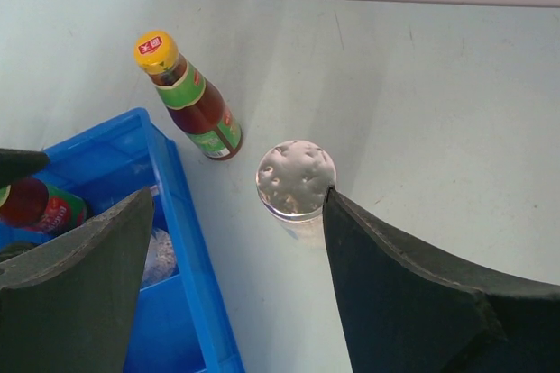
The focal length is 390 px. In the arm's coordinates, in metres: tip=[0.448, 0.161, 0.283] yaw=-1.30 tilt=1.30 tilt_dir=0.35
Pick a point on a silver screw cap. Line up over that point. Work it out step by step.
Silver screw cap: pixel (296, 179)
Where the gripper would land: (307, 273)
Offset right in the picture ≈ 0.010 m (as if seen from straight overhead; perspective puts the point's pixel left of the landing spot)
Offset up in the picture ≈ 0.047 m
Picture right, in the arm's axes = (cos(yaw), sin(yaw)) = (cos(-1.30), sin(-1.30)) = (0.267, -0.964)
Picture up, in the arm's axes = (-sin(yaw), cos(yaw)) = (0.964, 0.267)
Move = offset right * picture right + offset up * picture up = 0.010 * (0.267, -0.964) + 0.047 * (0.964, 0.267) = (0.048, 0.003) m
Goal = tip + move = (0.448, 0.161) + (0.048, 0.003) = (0.496, 0.164) m
Distance to move = sqrt(0.048^2 + 0.003^2) = 0.048 m
Lined up to begin with (within 0.02 m)? 0.048 >= 0.02, so no
